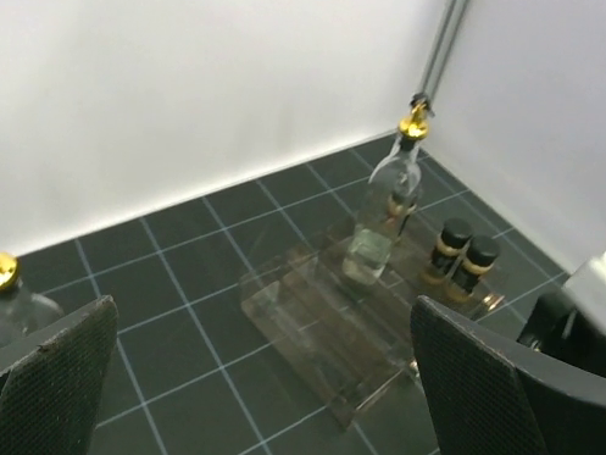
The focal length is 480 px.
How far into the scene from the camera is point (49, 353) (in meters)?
0.099

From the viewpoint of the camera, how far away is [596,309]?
279 mm

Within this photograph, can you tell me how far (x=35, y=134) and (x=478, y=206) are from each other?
2.346ft

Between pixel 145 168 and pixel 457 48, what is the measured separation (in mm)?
602

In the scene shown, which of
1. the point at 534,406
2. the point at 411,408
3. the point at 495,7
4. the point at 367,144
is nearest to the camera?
the point at 534,406

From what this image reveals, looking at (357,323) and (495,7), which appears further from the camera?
(495,7)

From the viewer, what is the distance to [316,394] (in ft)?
1.939

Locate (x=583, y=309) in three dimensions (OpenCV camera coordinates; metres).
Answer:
(0.165, 0.048, 0.287)

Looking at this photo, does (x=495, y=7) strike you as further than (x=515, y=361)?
Yes

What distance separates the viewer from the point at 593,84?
73.9cm

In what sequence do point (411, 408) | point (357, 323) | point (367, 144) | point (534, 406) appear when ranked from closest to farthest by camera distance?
point (534, 406)
point (411, 408)
point (357, 323)
point (367, 144)

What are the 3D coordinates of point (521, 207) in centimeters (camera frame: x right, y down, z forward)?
(38.4, -3.3, 86.8)

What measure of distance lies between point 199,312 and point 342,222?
0.274m

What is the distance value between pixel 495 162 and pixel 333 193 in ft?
1.053

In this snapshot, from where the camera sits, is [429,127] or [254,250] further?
[429,127]

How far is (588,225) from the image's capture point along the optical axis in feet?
2.668

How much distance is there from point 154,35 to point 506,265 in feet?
2.044

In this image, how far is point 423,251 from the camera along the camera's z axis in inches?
30.77

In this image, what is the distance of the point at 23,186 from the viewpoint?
2.057 ft

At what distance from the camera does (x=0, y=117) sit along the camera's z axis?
55.6 cm

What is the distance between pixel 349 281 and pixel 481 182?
0.363 metres

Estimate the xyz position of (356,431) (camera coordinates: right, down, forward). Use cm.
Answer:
(6.4, 24.5, 56.6)

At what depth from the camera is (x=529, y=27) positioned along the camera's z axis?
78.9cm
